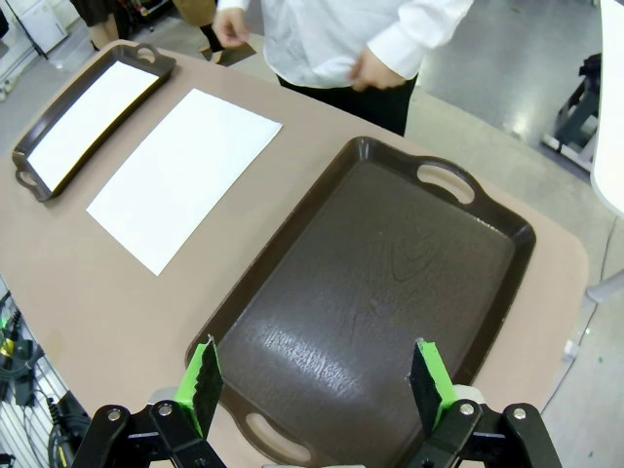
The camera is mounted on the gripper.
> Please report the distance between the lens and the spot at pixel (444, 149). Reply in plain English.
Looks like 1.59m.
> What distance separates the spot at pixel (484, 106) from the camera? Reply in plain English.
About 1.68m from the camera.
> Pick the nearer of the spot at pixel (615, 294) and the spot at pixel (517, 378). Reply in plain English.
It looks like the spot at pixel (517, 378) is nearer.
